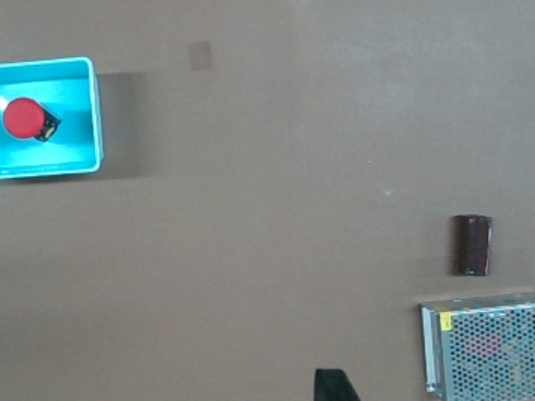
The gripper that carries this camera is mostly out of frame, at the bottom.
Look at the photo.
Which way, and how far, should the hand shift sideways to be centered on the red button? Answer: 13.7 centimeters to the left
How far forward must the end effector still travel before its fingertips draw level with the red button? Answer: roughly 38.8 centimeters
